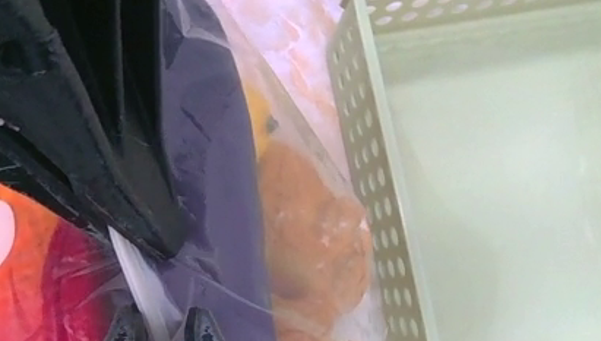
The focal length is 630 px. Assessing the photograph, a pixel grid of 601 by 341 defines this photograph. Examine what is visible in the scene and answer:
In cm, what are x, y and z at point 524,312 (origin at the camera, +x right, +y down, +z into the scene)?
(12.5, 8.2, 37.9)

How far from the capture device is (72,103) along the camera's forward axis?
0.327ft

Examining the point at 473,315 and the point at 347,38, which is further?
the point at 473,315

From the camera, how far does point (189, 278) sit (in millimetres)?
151

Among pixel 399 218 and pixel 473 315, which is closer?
pixel 399 218

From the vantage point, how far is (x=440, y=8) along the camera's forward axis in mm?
376

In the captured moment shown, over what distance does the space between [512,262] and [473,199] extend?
0.138ft

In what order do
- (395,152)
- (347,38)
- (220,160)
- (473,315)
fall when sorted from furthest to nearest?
(473,315) > (347,38) > (395,152) > (220,160)

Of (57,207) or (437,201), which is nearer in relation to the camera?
(57,207)

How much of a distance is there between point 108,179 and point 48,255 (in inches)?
2.61

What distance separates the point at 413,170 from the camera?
1.249 feet

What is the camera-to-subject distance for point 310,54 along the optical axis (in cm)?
38.2

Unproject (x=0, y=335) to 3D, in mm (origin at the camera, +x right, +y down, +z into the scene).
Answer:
(-87, 48, 170)

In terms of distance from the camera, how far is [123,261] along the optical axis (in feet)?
0.469

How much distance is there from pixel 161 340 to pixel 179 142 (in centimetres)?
5.7

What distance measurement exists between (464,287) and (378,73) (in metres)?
0.144

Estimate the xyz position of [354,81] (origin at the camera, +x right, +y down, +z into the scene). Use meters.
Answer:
(0.026, -0.044, 0.335)

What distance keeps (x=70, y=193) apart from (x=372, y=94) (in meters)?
0.210

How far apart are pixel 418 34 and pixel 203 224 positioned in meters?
0.272

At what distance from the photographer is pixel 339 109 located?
37.3 cm

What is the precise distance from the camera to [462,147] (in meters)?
0.390

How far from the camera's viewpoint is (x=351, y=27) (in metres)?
0.327

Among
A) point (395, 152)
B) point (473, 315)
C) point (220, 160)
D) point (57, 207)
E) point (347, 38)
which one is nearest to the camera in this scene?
point (57, 207)
